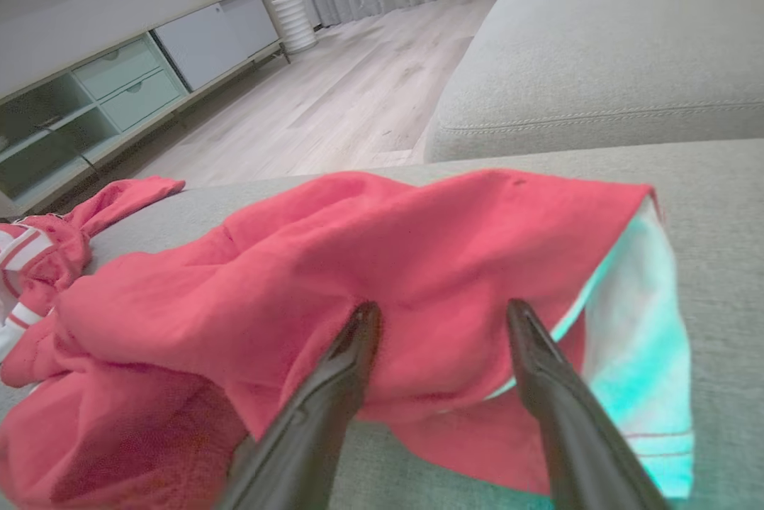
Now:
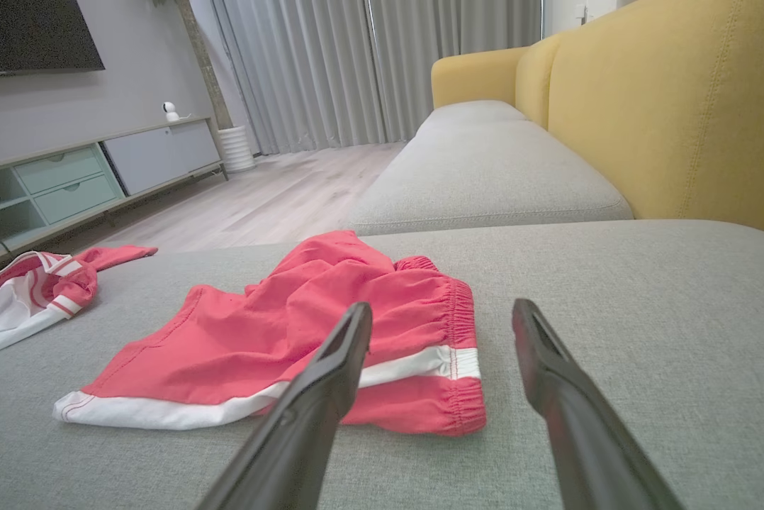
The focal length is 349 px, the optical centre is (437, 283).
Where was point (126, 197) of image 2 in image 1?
[190, 94]
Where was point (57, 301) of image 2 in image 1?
[14, 313]
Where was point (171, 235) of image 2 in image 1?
[238, 136]
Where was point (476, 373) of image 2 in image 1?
out of view
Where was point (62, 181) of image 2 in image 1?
[123, 81]
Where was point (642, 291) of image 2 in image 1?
out of view
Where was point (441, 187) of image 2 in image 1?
[594, 53]
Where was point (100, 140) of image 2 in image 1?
[151, 29]
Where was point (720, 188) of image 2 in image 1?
out of view
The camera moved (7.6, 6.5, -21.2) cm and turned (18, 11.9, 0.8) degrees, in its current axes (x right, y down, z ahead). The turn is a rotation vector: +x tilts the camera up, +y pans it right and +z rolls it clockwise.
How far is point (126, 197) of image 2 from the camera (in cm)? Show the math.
In image 1: (190, 94)
Lens distortion: too large to triangulate
Estimated depth ≈ 199.5 cm
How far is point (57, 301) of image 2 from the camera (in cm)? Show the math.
In image 1: (14, 313)
Lens distortion: too large to triangulate
Estimated depth ≈ 35.5 cm
